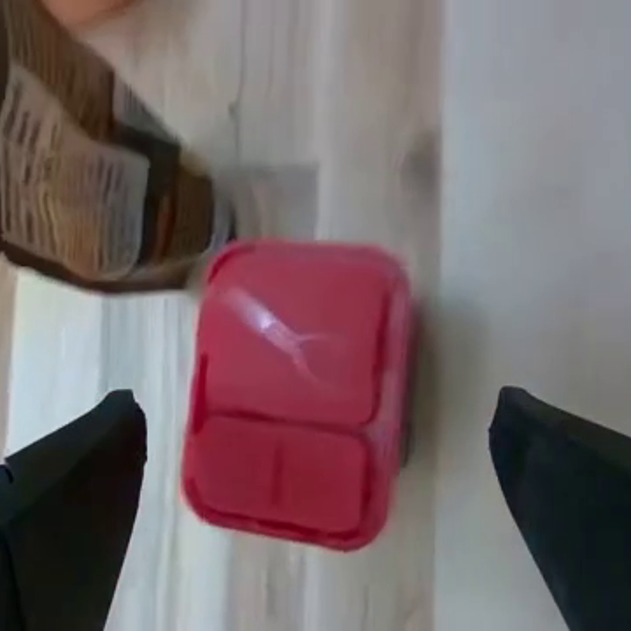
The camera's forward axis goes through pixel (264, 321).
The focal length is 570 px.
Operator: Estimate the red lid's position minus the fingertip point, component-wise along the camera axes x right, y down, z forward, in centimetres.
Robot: [-0.2, -1.8, 1.4]
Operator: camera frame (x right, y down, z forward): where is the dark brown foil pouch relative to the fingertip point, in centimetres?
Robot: [-6.0, -5.3, 5.1]
